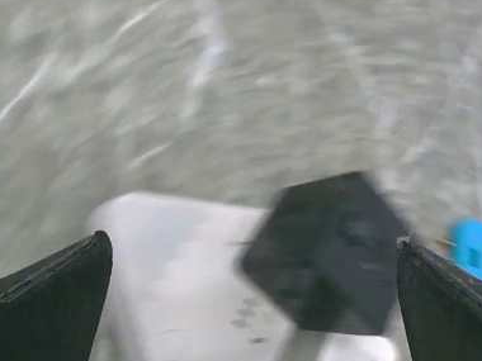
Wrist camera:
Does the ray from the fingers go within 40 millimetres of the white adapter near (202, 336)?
nope
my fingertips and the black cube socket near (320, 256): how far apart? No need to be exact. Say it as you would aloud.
sixty-nine millimetres
